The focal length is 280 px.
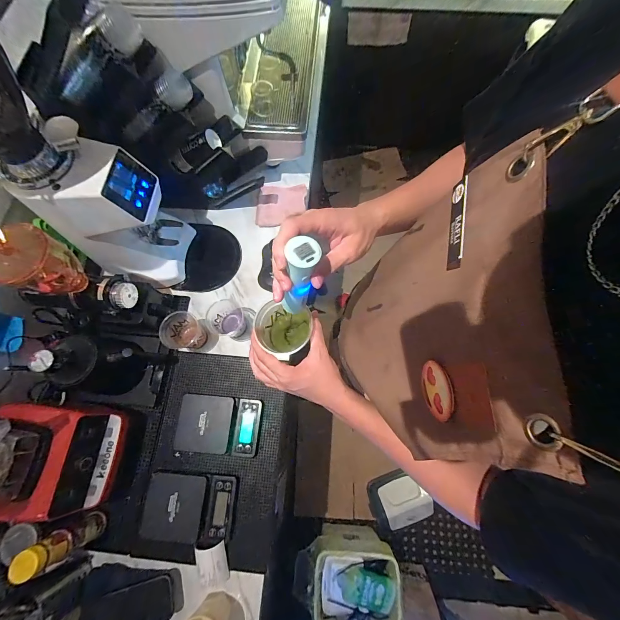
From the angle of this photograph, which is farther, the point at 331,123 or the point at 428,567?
the point at 331,123

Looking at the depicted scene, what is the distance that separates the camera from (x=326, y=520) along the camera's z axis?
4.084 feet

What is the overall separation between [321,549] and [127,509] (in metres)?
0.67

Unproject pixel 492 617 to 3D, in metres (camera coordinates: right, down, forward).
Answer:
(0.736, 1.239, 1.131)

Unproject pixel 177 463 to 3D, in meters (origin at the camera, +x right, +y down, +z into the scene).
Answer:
(-0.299, 0.347, 0.634)

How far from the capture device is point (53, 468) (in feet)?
1.66

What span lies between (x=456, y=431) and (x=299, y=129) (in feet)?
2.57

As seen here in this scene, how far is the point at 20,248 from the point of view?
445 mm

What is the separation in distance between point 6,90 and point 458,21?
1.55 metres

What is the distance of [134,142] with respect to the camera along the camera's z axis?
2.125ft

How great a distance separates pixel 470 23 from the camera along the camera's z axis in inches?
45.02

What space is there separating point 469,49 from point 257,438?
5.797ft

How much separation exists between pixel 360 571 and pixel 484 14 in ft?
6.88

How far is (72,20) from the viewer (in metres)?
0.51

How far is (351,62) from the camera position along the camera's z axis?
131.3cm

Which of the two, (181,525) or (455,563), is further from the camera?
(455,563)

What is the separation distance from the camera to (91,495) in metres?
0.55

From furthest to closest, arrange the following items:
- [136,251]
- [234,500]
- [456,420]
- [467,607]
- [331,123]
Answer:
[331,123] > [467,607] > [136,251] > [234,500] > [456,420]

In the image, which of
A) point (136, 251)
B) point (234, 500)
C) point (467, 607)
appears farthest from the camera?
point (467, 607)

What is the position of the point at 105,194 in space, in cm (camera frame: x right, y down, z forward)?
(-36.5, -20.6, 50.2)

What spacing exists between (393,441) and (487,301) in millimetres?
232

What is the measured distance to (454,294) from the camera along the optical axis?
0.27 metres

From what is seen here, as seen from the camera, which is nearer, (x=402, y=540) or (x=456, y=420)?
(x=456, y=420)
